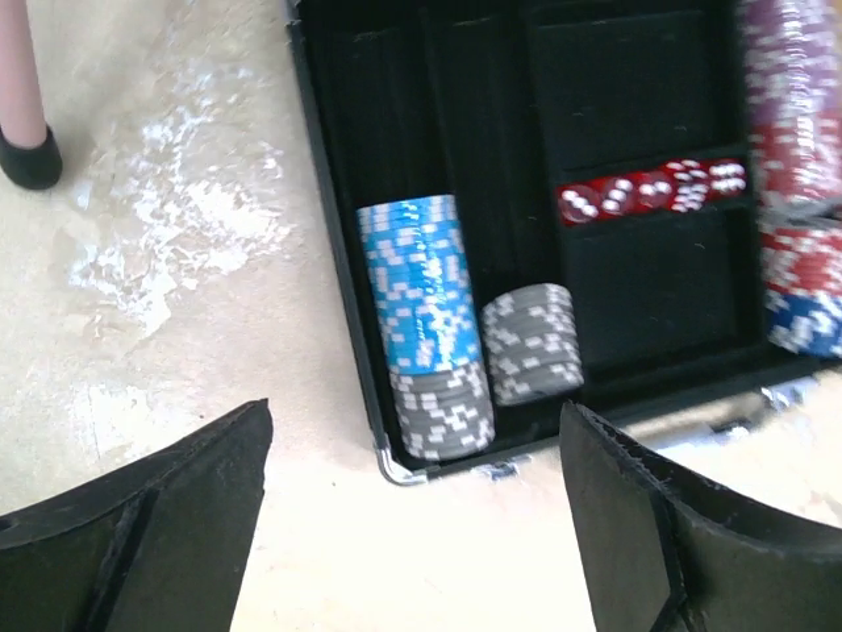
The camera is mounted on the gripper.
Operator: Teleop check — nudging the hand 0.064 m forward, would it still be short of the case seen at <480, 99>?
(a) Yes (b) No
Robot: a
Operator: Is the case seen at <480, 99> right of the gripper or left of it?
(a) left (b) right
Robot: b
